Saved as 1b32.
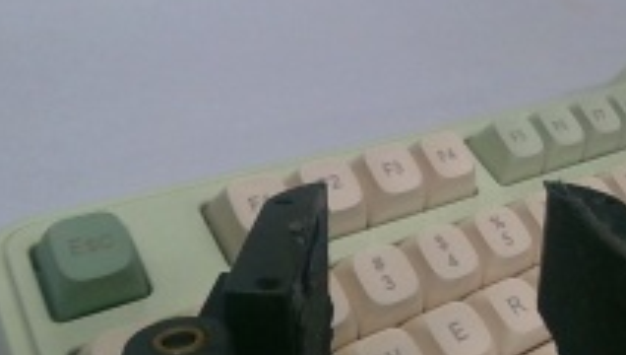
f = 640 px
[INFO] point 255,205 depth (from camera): 141 mm.
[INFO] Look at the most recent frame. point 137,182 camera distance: 193 mm.
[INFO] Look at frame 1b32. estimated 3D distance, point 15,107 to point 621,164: 190 mm.
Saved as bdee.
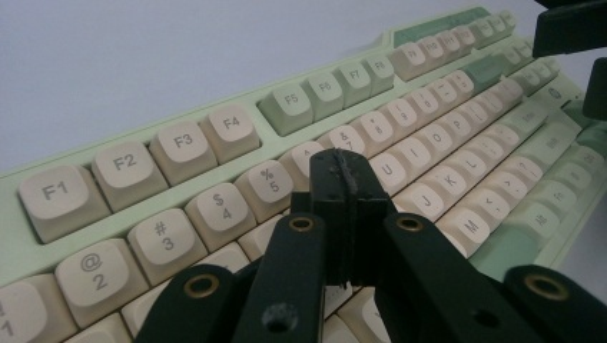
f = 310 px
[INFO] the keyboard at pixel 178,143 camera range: 99 mm.
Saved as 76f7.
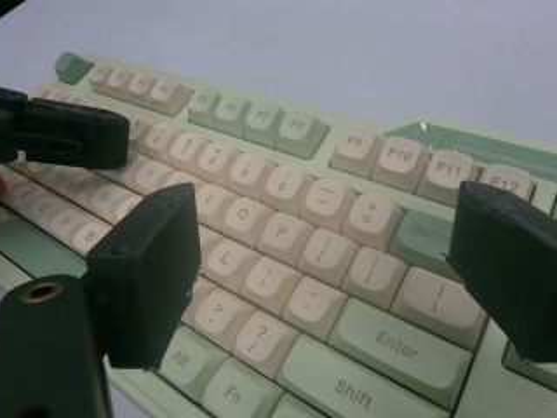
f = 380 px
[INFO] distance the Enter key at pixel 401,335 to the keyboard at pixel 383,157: 67 mm.
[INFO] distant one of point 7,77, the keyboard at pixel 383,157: Point 7,77.
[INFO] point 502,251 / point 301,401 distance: 74 mm.
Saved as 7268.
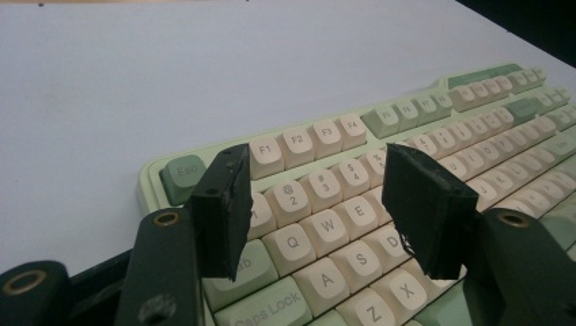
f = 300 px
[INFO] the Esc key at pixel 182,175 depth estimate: 119 mm.
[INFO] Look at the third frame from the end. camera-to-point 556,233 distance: 138 mm.
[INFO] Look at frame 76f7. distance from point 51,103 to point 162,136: 50 mm.
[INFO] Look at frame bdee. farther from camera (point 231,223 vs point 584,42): Point 584,42.
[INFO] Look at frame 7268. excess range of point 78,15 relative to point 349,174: 110 mm.
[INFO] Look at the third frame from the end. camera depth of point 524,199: 143 mm.
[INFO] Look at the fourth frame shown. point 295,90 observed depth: 239 mm.
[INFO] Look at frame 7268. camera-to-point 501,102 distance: 227 mm.
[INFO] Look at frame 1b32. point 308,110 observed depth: 234 mm.
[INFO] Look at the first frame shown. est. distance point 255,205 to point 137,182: 65 mm.
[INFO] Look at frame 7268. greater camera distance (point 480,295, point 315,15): Point 315,15.
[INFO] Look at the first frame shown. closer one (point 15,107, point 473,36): Point 15,107.
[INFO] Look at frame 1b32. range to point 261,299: 73 mm.
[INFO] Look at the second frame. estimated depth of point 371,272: 78 mm.
